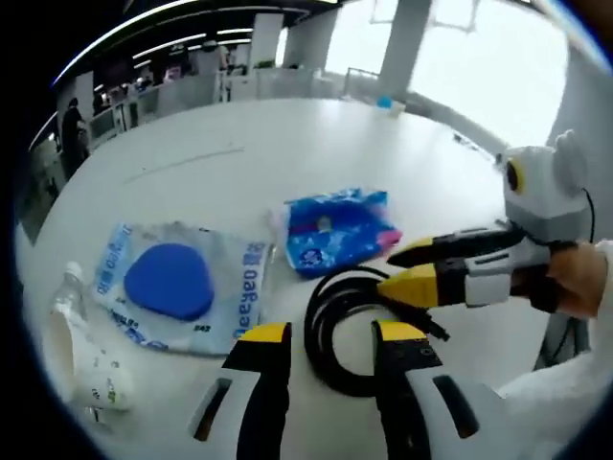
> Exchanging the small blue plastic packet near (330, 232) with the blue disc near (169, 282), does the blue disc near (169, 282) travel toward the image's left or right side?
Right.
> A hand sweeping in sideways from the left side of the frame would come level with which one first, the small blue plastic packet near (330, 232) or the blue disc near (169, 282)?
The blue disc.
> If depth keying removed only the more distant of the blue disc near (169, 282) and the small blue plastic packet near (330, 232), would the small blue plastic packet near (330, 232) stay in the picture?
No.
